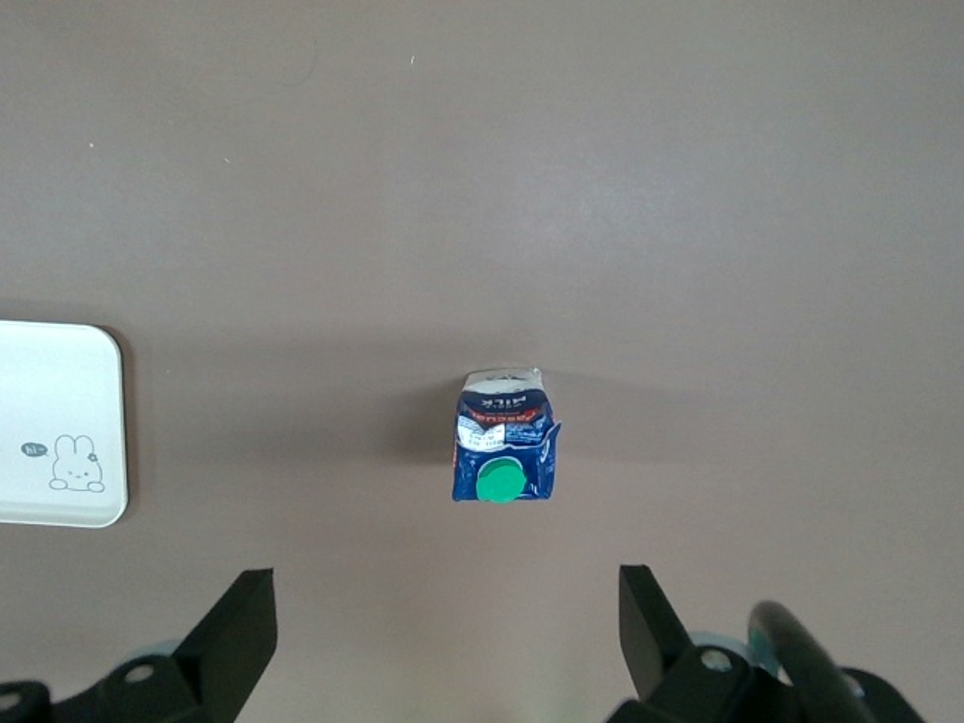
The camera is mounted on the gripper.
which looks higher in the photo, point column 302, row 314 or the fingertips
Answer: point column 302, row 314
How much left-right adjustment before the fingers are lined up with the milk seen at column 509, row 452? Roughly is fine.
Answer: right by 0.03 m
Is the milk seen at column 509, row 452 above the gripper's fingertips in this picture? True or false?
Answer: true
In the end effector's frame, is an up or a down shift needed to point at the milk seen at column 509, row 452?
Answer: down
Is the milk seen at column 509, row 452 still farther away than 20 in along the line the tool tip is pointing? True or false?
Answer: false
